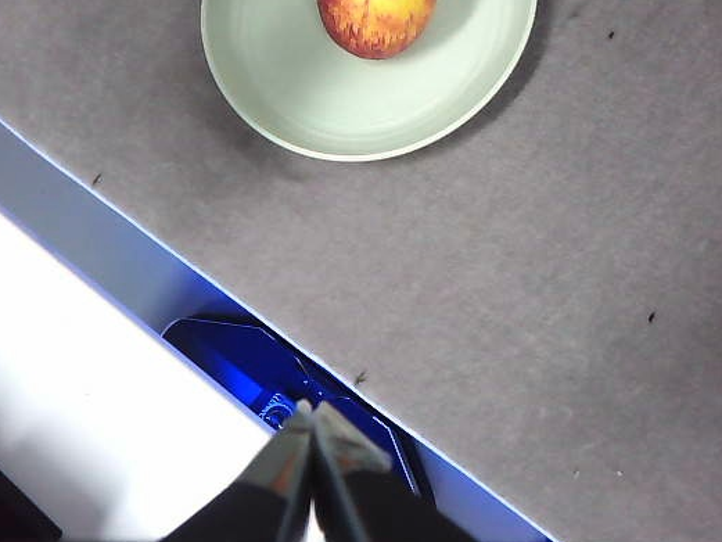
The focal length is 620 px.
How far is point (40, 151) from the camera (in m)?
0.429
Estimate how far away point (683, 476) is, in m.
0.329
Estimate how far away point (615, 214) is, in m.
0.353
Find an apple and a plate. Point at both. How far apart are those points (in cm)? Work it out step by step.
Apple: at (379, 9), depth: about 33.0 cm
Plate: at (331, 97), depth: about 39.3 cm
Gap in the image plane: about 3.4 cm
Depth gap = 39.3 - 33.0 = 6.3 cm
Straight-line distance = sqrt(gap in the image plane^2 + depth gap^2) = sqrt(3.4^2 + 6.3^2) = 7.2 cm
